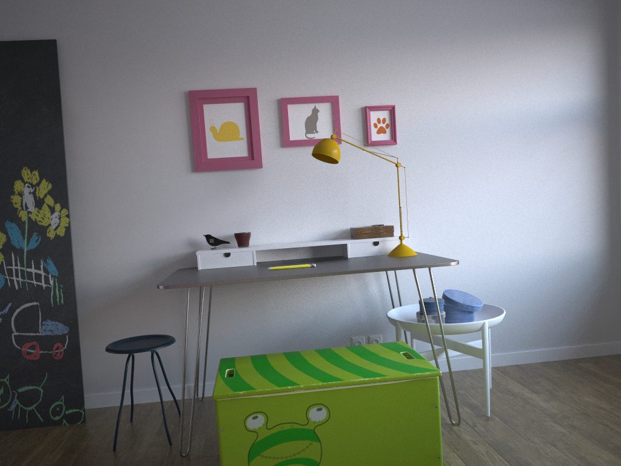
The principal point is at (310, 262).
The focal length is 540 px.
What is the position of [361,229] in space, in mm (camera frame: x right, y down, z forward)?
(281, -184, 2946)

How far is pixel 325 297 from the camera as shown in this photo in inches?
124

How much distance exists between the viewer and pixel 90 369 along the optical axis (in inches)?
119

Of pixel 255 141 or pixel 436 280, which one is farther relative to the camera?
pixel 436 280

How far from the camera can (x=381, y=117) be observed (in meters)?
3.08

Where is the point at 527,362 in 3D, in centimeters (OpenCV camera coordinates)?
(134, 61, 330)

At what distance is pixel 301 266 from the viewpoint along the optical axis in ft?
8.45

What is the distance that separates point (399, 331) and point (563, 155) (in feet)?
5.19

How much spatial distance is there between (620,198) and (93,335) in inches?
127

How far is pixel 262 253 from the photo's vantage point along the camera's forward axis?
10.0 ft

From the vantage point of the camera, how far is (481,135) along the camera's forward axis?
316 centimetres

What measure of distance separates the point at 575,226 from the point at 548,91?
823 millimetres

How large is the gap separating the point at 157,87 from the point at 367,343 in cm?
187

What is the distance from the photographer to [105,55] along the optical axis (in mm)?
2892

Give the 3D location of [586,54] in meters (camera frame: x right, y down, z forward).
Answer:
(1.64, -1.23, 3.19)

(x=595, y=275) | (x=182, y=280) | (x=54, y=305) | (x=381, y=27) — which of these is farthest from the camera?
(x=595, y=275)

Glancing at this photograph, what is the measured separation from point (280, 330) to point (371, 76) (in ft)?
5.08

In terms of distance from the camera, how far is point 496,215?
3212 millimetres

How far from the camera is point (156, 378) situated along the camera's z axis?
2.51 meters

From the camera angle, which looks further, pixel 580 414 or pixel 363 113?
pixel 363 113

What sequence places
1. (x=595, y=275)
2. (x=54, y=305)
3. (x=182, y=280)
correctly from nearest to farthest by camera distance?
(x=182, y=280), (x=54, y=305), (x=595, y=275)

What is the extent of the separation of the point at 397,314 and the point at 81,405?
1.74 meters

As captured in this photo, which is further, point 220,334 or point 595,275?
point 595,275
